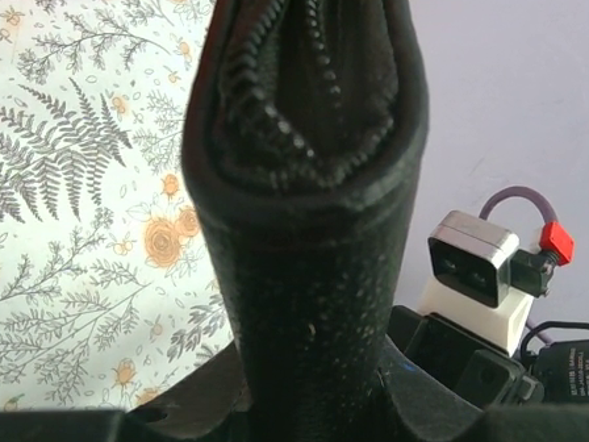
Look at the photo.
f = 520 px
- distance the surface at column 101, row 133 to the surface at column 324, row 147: 42cm.
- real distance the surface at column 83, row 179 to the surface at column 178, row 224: 10cm.
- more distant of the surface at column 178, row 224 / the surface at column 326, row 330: The surface at column 178, row 224.
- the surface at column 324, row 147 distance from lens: 5cm.
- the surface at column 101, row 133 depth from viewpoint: 43cm.
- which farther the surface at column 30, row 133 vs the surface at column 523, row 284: The surface at column 30, row 133.
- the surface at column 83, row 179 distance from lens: 41cm.
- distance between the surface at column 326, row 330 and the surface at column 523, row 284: 22cm.
